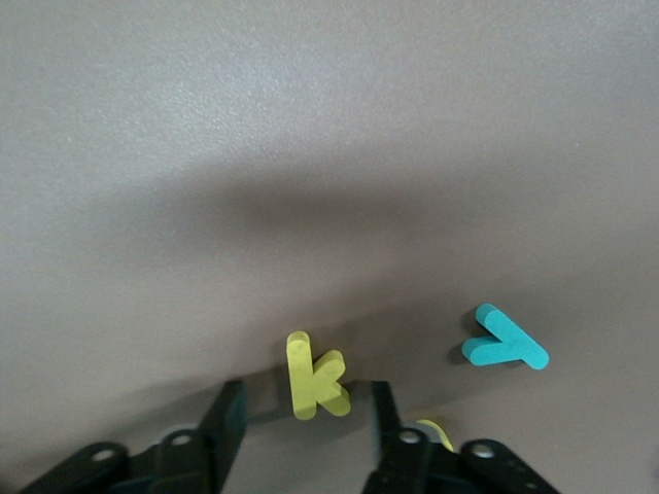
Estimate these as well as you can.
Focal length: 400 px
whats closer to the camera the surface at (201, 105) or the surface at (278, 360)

surface at (201, 105)

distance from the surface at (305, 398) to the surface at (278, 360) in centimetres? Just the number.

1.7

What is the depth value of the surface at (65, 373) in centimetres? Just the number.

14.5

